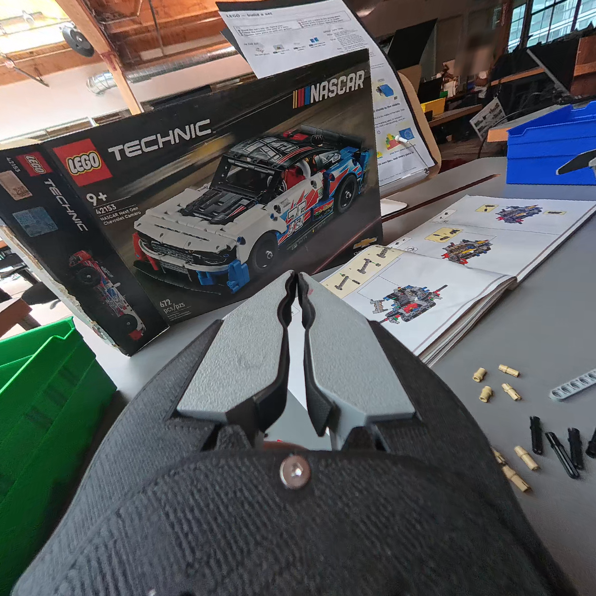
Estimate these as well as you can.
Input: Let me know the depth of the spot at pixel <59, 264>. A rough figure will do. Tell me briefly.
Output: About 29 cm from the camera.
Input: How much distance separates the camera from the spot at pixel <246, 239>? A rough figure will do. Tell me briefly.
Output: It's roughly 37 cm from the lens.
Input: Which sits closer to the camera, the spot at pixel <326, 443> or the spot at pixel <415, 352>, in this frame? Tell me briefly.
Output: The spot at pixel <326, 443>, it seems.
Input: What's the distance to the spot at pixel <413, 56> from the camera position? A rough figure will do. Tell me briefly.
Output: 159 cm.
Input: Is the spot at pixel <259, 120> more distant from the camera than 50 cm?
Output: Nope
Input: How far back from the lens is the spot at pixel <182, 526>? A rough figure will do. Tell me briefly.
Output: 4 cm from the camera.
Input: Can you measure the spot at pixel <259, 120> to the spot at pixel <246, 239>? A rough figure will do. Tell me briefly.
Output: Close to 15 cm.
